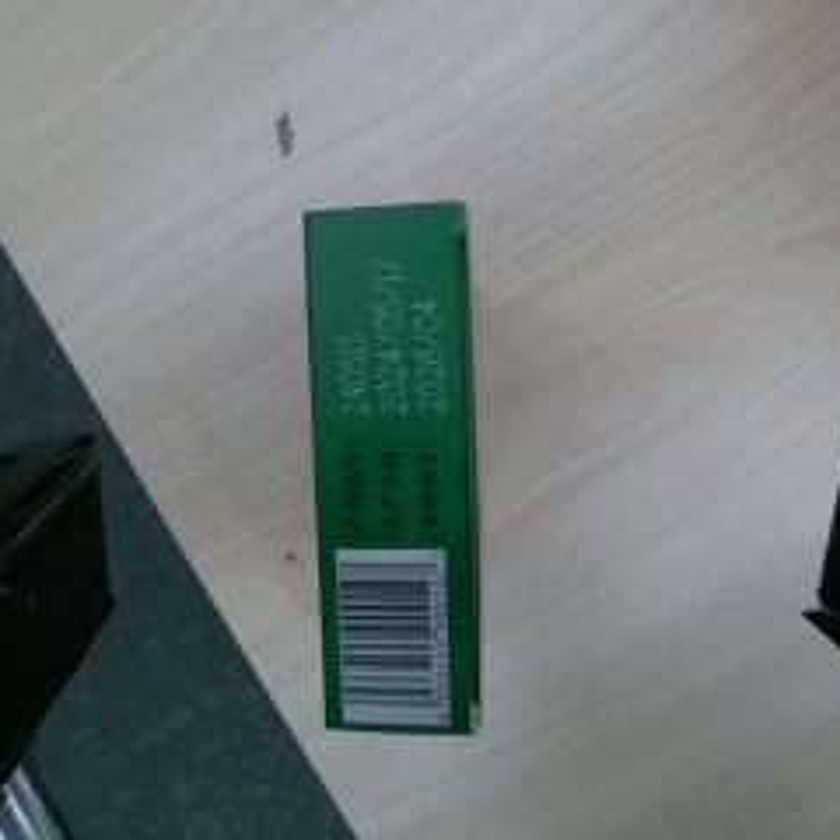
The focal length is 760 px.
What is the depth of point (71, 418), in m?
0.945
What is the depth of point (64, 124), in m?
0.276
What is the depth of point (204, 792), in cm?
96.9
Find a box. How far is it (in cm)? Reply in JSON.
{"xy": [386, 253], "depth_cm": 12.4}
